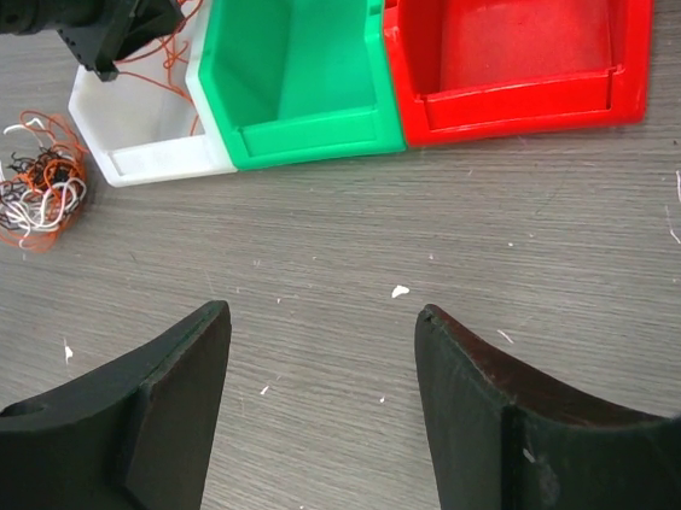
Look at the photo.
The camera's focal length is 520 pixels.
In this photo, does the table at (548, 258) lie less than 6 inches from the point the shot was taken from? Reply YES or NO.
NO
From this vantage point, how far off is pixel (540, 169)? Measure in inches. No need to be exact. Leave out the unit.
12
Nearer to camera: pixel (441, 321), or pixel (351, 490)?
pixel (441, 321)
Compute the norm of the vector from pixel (441, 321) to the table at (548, 258). Measure in inches. No need to be exact. Leave out the unit.
7
From the camera's viewpoint, is pixel (273, 97) closer in than pixel (563, 21)? Reply YES or NO.
NO
